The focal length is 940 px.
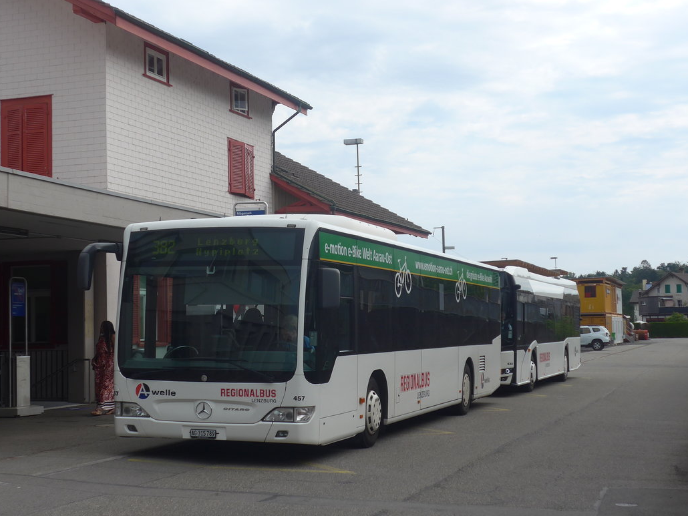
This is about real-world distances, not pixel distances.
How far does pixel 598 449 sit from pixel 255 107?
53.9 ft

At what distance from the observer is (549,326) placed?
25369 mm

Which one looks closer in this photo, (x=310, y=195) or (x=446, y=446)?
(x=446, y=446)

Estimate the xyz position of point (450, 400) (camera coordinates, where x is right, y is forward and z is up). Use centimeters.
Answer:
(176, 1549, -235)

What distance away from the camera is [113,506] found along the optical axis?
25.9ft

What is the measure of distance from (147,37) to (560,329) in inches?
556

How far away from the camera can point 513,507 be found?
26.3ft

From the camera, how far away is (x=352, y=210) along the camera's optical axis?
92.6ft

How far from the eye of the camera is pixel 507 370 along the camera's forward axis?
829 inches

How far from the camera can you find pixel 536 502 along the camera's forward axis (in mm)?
8254

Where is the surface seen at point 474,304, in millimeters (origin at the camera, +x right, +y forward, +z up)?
(2374, 17092, -838)

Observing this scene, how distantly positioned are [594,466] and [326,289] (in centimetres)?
358

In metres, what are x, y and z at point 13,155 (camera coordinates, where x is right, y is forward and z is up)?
(-7.27, 20.51, 2.25)

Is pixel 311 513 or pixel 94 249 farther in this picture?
pixel 94 249

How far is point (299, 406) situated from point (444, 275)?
234 inches

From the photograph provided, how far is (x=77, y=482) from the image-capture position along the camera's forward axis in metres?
9.20

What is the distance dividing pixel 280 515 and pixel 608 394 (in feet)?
52.2

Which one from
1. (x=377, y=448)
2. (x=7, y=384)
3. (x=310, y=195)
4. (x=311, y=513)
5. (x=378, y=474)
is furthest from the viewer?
(x=310, y=195)

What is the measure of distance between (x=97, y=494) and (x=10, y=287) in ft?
29.8

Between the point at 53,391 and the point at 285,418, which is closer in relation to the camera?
the point at 285,418

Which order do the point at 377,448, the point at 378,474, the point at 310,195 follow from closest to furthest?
the point at 378,474 < the point at 377,448 < the point at 310,195

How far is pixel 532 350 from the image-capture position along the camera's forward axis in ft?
75.6

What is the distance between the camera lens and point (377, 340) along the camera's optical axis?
1204 cm
